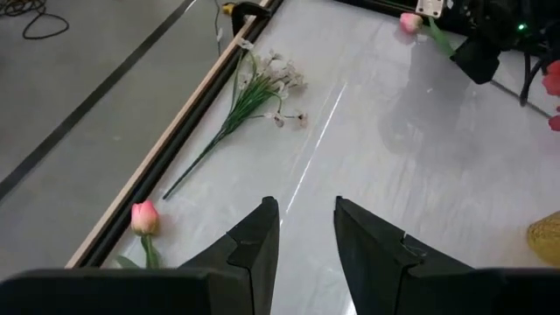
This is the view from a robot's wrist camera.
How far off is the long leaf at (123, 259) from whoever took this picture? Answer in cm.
36.4 cm

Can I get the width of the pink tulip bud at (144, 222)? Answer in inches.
1.3 in

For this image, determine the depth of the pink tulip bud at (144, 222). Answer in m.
0.361 m

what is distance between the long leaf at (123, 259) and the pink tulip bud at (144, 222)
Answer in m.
0.056 m

